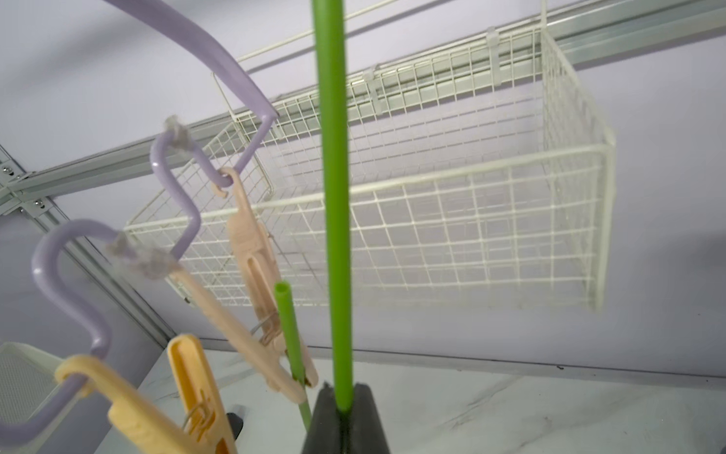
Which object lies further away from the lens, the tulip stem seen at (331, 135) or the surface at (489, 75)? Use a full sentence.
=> Comparing how far the tulip stem seen at (331, 135) and the surface at (489, 75) are from the camera, the farther is the surface at (489, 75).
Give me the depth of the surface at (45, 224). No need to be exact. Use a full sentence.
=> The surface at (45, 224) lies at roughly 0.53 metres from the camera.
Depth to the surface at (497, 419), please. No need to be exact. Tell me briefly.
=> The surface at (497, 419) is at a depth of 0.42 metres.
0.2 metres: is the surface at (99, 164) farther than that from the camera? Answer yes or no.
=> yes
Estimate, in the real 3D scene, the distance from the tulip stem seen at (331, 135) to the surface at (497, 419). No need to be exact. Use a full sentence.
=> The tulip stem seen at (331, 135) and the surface at (497, 419) are 0.47 metres apart.
